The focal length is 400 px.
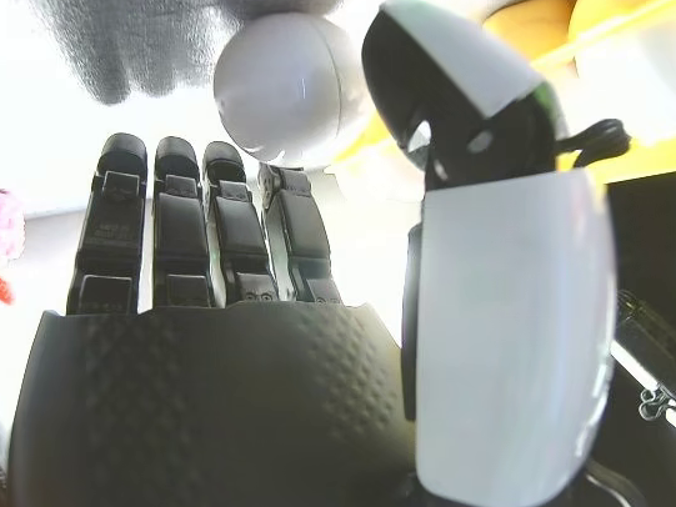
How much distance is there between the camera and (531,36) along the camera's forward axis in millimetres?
132

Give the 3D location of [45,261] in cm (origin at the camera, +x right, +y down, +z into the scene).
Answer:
(-26.7, 0.7, 34.9)

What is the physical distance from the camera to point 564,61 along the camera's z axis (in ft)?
0.41

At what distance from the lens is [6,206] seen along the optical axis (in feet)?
0.72

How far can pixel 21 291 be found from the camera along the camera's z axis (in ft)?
1.13

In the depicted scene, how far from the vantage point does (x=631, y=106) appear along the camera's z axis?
118 millimetres

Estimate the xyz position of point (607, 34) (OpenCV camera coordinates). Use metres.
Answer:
(0.073, -0.060, 0.109)

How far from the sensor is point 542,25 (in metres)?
0.13

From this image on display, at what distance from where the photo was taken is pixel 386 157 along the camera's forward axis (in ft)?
0.74

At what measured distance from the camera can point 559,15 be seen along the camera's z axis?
0.13 meters

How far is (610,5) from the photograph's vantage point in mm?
107

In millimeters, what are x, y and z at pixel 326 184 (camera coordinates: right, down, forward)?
(-13, -76, 449)
